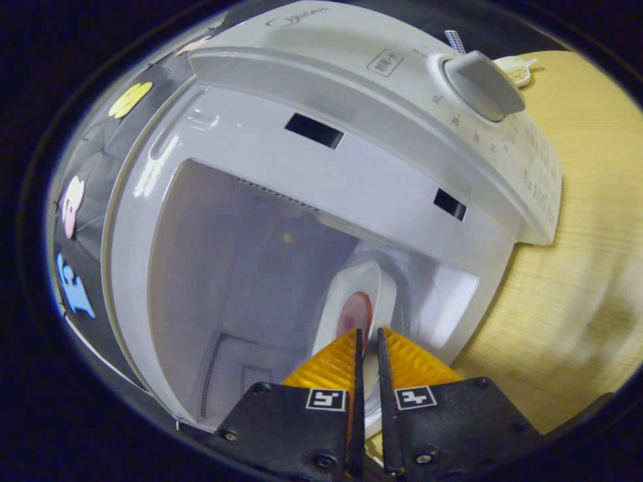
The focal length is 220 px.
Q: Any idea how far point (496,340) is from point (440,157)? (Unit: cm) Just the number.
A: 15.3
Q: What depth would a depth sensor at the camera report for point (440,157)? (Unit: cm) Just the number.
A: 7.0
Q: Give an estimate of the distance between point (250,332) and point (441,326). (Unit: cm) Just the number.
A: 38.7
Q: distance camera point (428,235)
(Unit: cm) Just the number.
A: 9.5
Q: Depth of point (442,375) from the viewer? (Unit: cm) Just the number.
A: 6.6
